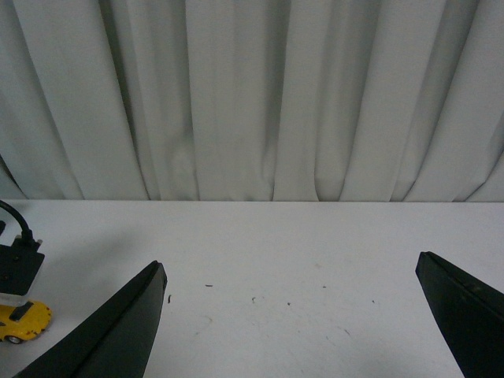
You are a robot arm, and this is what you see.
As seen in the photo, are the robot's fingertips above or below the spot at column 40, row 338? Above.
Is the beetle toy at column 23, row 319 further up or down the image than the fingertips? Down.
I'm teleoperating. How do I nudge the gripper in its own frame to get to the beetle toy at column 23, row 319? Left: 10.3 in, down: 8.8 in, forward: 5.9 in.
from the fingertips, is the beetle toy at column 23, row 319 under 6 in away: No.
